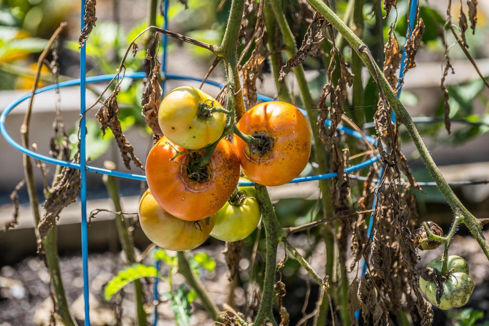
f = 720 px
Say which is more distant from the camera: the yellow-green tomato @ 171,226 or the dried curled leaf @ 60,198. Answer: the dried curled leaf
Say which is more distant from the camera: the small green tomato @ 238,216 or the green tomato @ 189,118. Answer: the small green tomato
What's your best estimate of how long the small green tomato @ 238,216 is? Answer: 5.5 centimeters
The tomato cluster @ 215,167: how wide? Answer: 15.0 centimeters
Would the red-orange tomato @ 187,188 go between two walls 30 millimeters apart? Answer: no
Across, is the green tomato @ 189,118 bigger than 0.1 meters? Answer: no
